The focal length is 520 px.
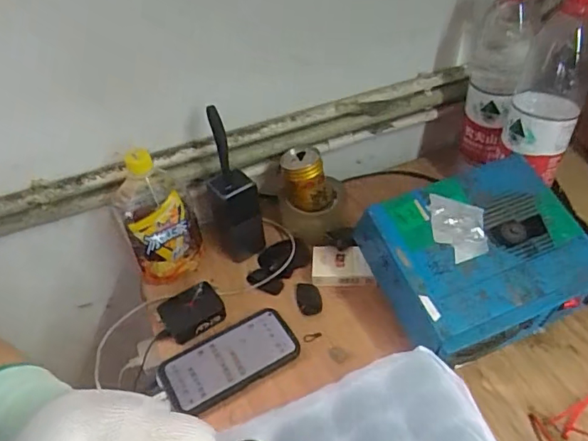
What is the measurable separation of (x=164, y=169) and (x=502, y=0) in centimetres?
50.3

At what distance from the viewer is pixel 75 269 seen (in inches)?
30.81

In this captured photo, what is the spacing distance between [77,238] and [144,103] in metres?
0.213

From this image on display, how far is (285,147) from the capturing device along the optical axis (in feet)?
2.521

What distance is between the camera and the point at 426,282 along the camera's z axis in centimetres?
57.5

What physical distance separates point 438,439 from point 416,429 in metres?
0.019

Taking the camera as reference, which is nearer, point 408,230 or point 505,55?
point 408,230

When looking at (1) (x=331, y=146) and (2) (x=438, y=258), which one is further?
(1) (x=331, y=146)

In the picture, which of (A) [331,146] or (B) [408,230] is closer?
(B) [408,230]

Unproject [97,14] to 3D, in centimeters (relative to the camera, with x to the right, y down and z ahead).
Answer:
(-24.0, -25.2, 63.5)

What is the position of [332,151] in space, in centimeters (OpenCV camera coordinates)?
(6.1, -11.0, 82.4)

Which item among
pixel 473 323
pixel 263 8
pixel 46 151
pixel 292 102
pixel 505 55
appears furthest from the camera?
pixel 292 102

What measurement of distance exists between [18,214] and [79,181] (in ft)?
0.283

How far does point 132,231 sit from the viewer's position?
648mm

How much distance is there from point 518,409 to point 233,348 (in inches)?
13.09

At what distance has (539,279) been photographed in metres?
0.586

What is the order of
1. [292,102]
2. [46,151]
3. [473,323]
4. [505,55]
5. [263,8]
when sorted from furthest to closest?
[292,102]
[505,55]
[46,151]
[473,323]
[263,8]

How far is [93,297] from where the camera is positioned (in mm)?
825

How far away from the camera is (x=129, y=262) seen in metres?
0.769

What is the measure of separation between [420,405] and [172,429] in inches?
11.32

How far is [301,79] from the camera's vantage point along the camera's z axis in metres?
0.820

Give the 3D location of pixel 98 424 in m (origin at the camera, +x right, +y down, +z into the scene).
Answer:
(-0.094, 0.098, 0.249)

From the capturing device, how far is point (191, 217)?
0.713 m
